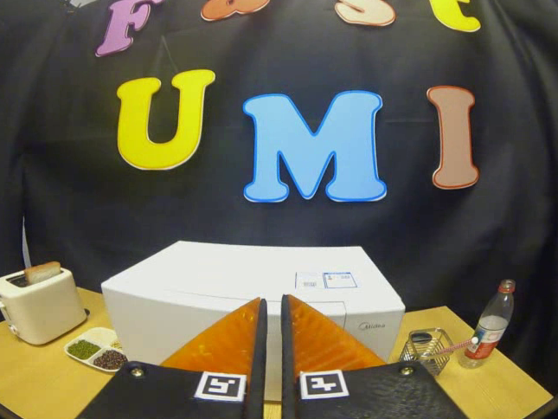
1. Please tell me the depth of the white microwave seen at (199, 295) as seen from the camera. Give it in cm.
32.3
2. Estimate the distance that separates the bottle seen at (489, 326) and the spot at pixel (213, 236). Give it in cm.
63.3
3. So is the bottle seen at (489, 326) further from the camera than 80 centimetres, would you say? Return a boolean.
False
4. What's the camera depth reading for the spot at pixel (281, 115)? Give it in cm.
61.8
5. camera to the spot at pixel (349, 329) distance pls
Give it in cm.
28.6
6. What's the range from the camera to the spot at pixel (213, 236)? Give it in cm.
66.9
